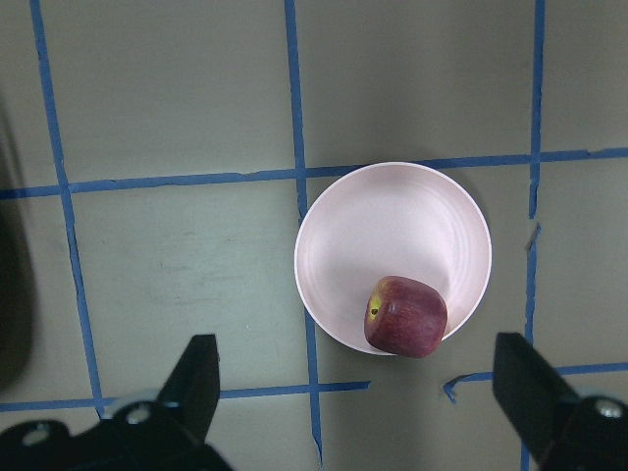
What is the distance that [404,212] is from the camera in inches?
18.54

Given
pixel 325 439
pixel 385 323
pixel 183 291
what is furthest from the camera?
pixel 325 439

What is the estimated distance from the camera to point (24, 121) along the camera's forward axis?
448mm

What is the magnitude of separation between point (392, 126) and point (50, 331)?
42.0 cm

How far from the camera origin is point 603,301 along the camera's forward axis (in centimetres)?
50.0

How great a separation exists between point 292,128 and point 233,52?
9.1cm

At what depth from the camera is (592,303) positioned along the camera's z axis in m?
0.500

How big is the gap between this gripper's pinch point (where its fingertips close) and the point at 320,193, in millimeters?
322

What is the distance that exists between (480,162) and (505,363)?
366 mm

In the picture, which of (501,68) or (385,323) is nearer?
(385,323)

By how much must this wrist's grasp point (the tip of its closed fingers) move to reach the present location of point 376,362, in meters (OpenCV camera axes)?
(0.048, 0.103, 0.347)

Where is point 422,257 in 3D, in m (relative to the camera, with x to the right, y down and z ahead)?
(0.105, 0.025, 0.481)

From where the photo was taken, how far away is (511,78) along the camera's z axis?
0.453 m

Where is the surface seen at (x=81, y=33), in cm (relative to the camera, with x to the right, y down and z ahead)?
(-22.8, -19.0, 43.5)

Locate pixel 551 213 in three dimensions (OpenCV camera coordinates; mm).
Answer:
(240, -21, 480)

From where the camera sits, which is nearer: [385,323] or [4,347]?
[385,323]

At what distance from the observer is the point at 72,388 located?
1.649 feet

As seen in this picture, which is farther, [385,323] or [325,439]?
[325,439]

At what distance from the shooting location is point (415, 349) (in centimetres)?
42.0

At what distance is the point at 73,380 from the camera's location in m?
0.501

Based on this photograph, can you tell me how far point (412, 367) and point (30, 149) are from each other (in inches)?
17.93

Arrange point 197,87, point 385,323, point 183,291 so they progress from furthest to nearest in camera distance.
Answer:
point 183,291, point 197,87, point 385,323

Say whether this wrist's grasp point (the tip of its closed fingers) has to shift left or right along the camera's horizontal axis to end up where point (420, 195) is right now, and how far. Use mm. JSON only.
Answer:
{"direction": "right", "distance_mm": 88}

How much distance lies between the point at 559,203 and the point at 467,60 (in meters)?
0.176

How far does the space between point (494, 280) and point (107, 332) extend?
1.371 feet

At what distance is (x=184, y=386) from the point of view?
11.3cm

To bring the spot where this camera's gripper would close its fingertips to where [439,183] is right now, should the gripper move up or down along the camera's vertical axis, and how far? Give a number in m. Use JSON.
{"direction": "up", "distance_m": 0.088}
